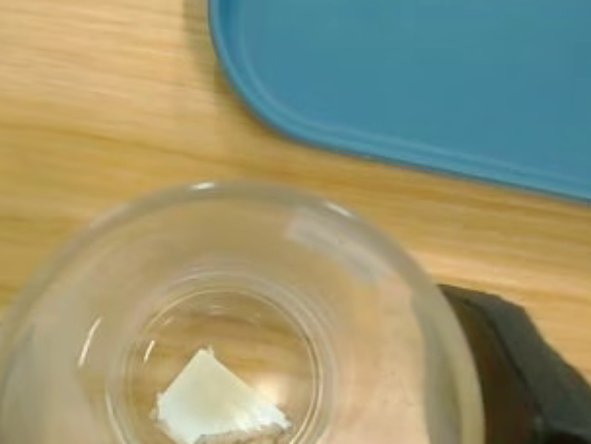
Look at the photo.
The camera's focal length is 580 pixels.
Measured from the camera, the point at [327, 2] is 173 mm away.
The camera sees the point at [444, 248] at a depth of 168 mm.
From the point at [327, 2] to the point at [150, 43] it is 49 mm.
